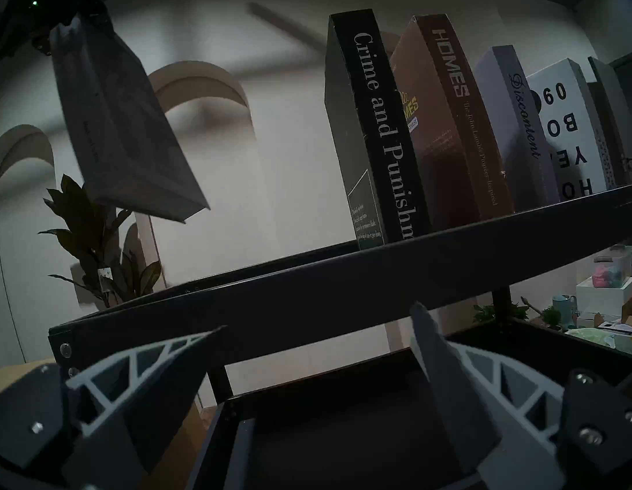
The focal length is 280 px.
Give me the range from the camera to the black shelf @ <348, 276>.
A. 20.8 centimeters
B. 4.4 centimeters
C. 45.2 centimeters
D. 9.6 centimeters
A
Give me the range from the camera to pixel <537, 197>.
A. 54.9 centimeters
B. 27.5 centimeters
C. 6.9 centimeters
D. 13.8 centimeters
B
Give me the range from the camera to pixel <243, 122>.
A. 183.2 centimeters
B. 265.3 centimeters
A
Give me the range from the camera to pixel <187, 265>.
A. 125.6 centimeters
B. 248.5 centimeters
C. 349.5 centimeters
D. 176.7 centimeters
D
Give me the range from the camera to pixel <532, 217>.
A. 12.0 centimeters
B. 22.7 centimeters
B
